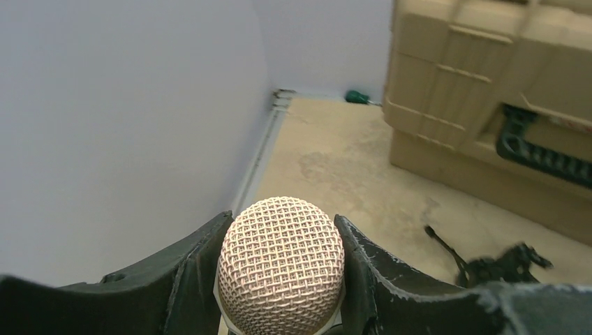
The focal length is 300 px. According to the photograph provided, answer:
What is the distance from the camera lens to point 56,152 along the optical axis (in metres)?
0.290

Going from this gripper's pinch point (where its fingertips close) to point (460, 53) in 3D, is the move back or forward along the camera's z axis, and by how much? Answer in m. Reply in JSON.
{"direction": "forward", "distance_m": 0.143}

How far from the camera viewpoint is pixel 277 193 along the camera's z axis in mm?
629

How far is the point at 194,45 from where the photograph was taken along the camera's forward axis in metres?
0.470

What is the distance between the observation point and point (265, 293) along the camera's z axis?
0.092 meters

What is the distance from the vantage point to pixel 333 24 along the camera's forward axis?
0.623 meters

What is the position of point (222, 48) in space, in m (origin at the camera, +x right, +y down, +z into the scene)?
(-0.144, -0.224, 0.550)

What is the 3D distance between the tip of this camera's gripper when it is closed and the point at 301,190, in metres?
0.478

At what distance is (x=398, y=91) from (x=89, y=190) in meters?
0.384

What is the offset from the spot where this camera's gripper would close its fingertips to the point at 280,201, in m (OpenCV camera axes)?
(0.001, -0.012, -0.034)

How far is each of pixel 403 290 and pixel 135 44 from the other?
16.29 inches

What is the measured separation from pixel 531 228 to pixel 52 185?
2.322 feet

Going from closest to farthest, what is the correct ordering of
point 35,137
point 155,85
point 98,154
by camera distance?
point 35,137 → point 98,154 → point 155,85

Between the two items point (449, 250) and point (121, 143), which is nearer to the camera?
point (121, 143)

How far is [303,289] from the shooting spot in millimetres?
94

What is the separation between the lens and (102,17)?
315 millimetres

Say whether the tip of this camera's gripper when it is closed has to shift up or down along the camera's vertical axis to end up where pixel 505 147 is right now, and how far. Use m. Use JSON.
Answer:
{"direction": "up", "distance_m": 0.047}

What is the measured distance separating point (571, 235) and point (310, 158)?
1.609 ft

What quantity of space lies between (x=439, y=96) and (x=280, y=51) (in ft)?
1.531

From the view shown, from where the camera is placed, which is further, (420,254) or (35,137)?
(420,254)

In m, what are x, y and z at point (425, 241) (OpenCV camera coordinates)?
(0.226, 0.130, 0.541)

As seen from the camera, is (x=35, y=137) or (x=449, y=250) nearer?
(x=35, y=137)

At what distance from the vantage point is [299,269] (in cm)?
9.7

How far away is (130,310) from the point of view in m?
0.055

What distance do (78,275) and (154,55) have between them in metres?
0.283

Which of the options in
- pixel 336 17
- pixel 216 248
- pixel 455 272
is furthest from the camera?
pixel 336 17

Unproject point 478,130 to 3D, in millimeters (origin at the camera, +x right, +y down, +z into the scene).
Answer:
(216, -48, 361)
